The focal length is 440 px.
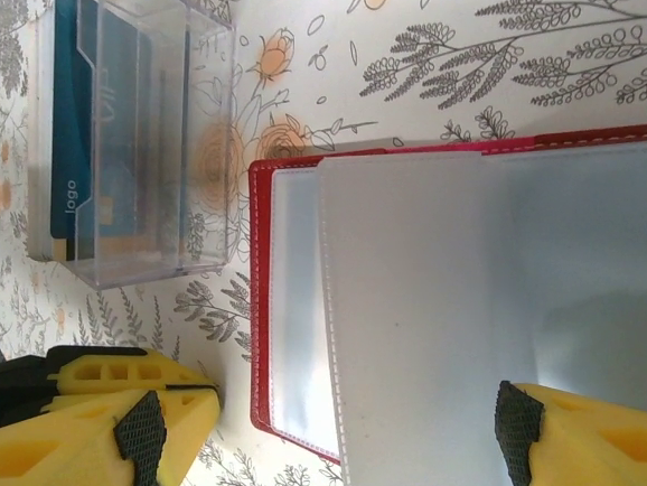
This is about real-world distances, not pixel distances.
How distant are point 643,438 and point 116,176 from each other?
17.7 cm

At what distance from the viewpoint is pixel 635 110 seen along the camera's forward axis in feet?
0.32

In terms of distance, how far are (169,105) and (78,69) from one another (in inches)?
2.17

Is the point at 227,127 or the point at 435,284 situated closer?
the point at 435,284

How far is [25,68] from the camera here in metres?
0.36

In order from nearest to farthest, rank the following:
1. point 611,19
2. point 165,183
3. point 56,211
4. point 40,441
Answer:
1. point 40,441
2. point 611,19
3. point 56,211
4. point 165,183

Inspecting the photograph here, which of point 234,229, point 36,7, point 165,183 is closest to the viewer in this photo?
point 234,229

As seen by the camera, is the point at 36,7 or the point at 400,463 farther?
the point at 36,7

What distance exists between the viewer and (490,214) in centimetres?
10.9

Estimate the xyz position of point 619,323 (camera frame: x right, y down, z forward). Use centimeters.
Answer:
(6.8, 1.8, 10.0)

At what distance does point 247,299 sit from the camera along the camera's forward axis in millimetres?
184

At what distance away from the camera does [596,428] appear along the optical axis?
70 mm

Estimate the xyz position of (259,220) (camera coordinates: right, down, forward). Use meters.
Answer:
(-0.024, -0.009, 0.166)

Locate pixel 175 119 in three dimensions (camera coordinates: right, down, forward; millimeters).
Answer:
(-72, -60, 210)

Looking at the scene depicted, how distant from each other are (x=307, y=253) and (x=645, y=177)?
0.10m

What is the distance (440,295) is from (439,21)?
8.1cm

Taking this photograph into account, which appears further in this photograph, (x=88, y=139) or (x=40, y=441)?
(x=88, y=139)

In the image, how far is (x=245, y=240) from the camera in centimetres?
18.4

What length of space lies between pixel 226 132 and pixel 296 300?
84mm

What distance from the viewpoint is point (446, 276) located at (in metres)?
0.10

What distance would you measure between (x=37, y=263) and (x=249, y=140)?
271mm

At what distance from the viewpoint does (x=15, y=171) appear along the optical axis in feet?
1.25

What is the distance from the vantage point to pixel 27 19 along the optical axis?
0.35 meters
